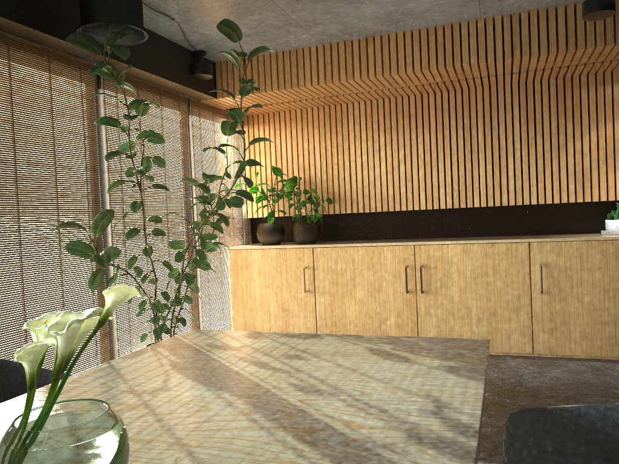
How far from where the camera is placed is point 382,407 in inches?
74.5

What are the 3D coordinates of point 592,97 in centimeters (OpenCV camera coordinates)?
(316, -150, 600)

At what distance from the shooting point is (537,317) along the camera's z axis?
5727 mm

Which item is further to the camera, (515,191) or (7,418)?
(515,191)

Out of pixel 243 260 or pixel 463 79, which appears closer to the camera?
pixel 463 79

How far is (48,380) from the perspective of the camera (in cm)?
284

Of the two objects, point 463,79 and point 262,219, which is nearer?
point 463,79

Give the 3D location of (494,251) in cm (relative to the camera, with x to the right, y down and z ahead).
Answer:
(202, 21, 585)

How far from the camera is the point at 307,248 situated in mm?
6591

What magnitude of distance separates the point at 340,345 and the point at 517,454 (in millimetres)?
1029

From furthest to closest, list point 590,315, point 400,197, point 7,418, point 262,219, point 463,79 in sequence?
1. point 262,219
2. point 400,197
3. point 463,79
4. point 590,315
5. point 7,418

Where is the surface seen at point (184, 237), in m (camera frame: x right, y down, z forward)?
(-1.47, 0.07, 6.26)

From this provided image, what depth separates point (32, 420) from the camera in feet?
4.42

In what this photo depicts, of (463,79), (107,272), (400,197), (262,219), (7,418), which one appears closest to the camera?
(7,418)

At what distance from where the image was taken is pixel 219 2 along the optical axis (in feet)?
15.1

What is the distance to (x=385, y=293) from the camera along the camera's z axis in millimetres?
6279

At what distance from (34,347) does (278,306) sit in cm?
560

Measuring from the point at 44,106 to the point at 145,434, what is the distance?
340cm

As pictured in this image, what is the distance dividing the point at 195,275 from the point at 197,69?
223 centimetres

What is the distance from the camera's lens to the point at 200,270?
6359mm

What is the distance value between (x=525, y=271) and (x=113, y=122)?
4.35 metres

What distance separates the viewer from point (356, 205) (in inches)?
275

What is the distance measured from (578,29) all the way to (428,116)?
1982 mm
